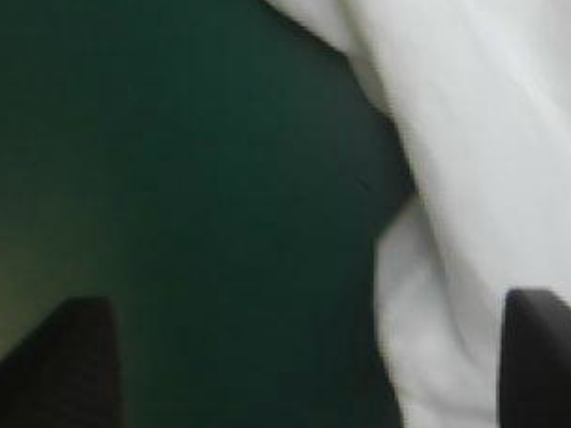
<question>How distant is the surface at (x=421, y=342) from the surface at (x=265, y=402)?</question>
<answer>4.2 cm.</answer>
<question>I'd like the distance from the camera to the surface at (x=265, y=402).</question>
<answer>23.9 cm.</answer>
<question>Please report the distance between the lens and the surface at (x=228, y=213).</question>
<answer>23.8 cm.</answer>
<question>Can you tell how far the surface at (x=421, y=342) is from the camera?</question>
<answer>23.6 cm.</answer>
<question>Please tell me the depth of the surface at (x=350, y=408) as seen from the camera.</question>
<answer>23.7 cm.</answer>
<question>Length of the straight line joining the surface at (x=239, y=412) and the surface at (x=228, y=213)?</question>
<answer>4.9 cm.</answer>
<question>Does the surface at (x=491, y=231) sit beyond the 9 cm mark from the camera?</question>
<answer>Yes.</answer>
